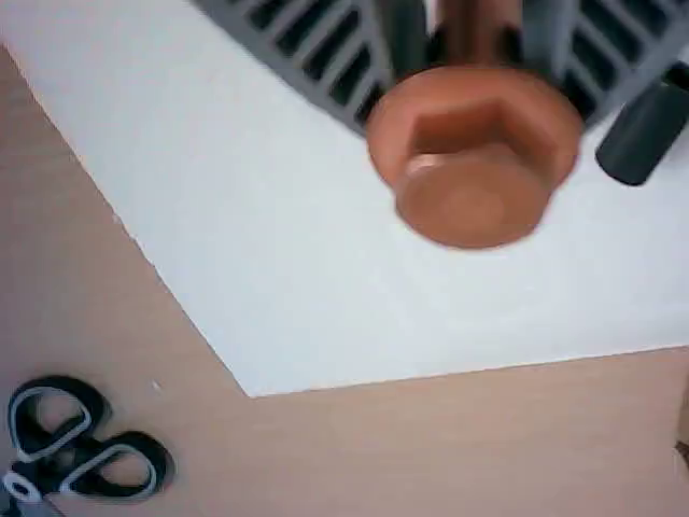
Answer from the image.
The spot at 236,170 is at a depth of 25.2 cm.
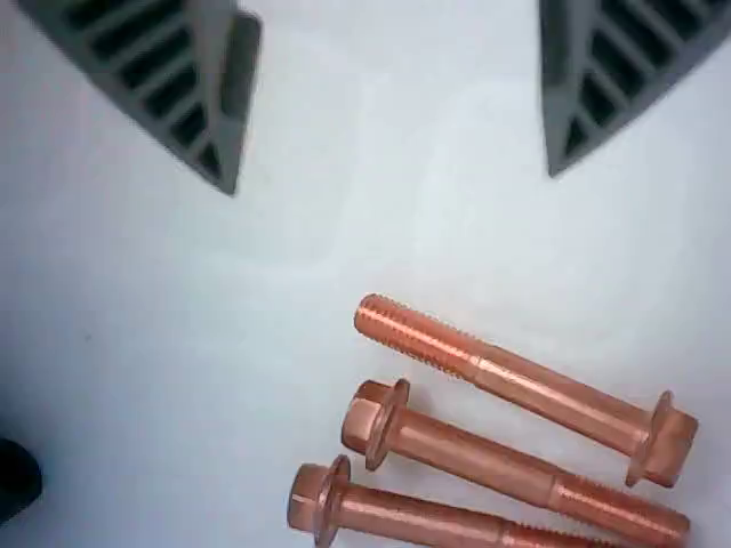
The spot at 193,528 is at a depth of 20.1 cm.
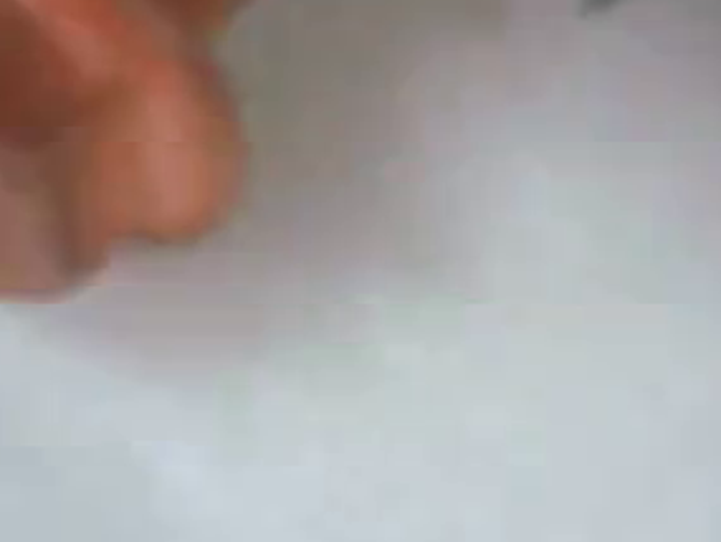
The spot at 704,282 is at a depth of 14.5 cm.
